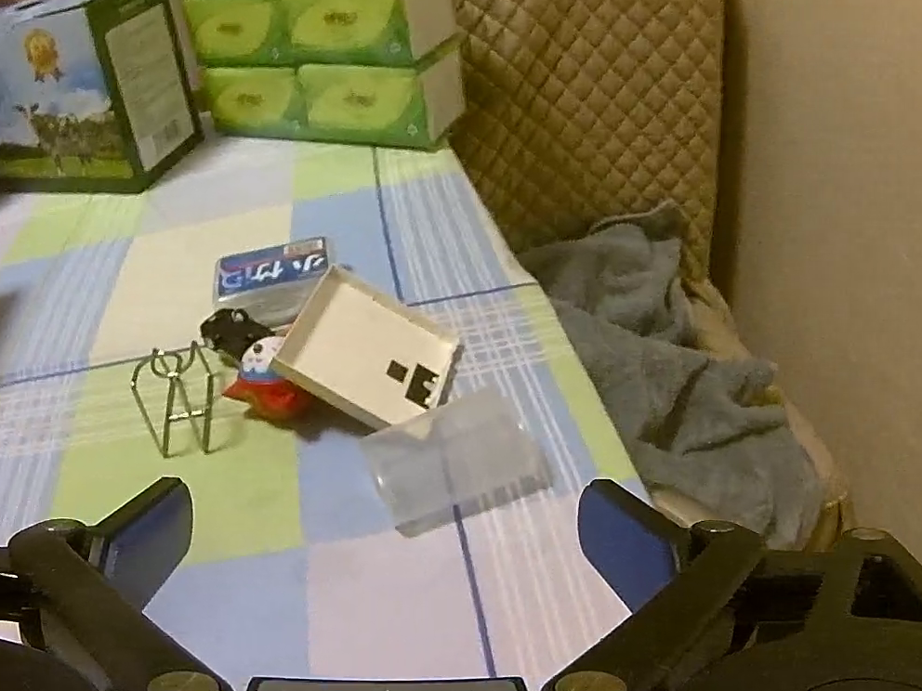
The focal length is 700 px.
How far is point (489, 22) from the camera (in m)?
0.735
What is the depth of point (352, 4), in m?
0.566
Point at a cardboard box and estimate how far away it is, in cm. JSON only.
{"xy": [70, 92], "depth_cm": 59.9}
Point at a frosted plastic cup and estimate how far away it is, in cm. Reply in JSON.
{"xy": [467, 452], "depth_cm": 34.4}
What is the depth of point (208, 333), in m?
0.425
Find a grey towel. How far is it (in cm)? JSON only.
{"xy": [700, 427], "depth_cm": 68.7}
